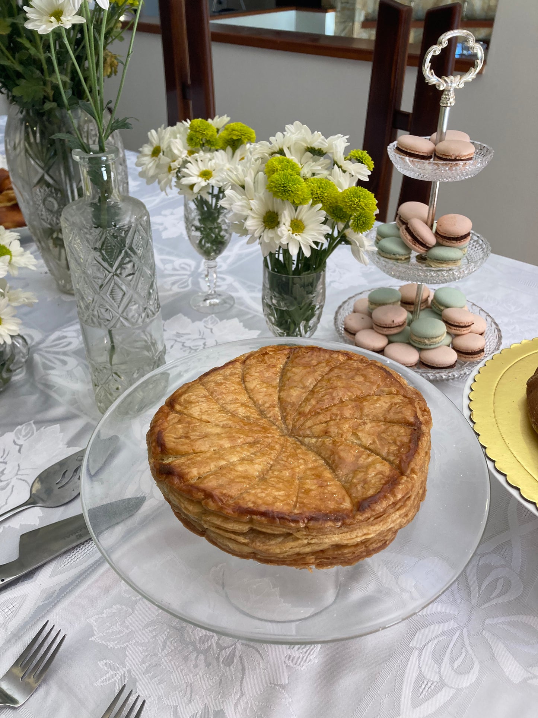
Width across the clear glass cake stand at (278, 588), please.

31.0 cm wide.

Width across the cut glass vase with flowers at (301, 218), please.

14.8 cm wide.

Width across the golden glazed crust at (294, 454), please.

22.4 cm wide.

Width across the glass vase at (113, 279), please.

8.2 cm wide.

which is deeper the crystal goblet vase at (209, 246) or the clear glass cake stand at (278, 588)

The crystal goblet vase, it's more distant.

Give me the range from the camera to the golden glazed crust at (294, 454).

It's 68.8 cm away.

